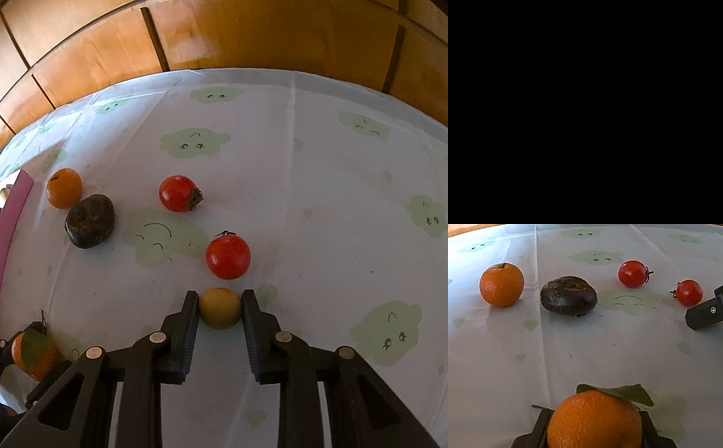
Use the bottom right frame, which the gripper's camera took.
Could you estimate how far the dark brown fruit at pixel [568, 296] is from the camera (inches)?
7 in.
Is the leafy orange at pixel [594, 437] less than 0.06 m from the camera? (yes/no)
No.
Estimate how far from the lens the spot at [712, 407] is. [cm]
13 cm.
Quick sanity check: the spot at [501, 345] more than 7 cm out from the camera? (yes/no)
Yes.
